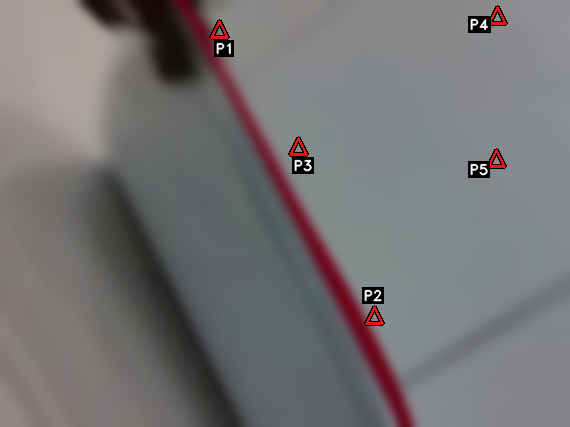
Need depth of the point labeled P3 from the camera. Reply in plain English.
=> About 0.54 meters from the camera.
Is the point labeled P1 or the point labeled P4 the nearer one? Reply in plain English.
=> The point labeled P4 is closer.
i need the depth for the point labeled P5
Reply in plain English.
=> That's 0.44 meters.
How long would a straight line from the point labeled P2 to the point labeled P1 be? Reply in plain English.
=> ~0.40 meters
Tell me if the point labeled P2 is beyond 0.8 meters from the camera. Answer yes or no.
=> no
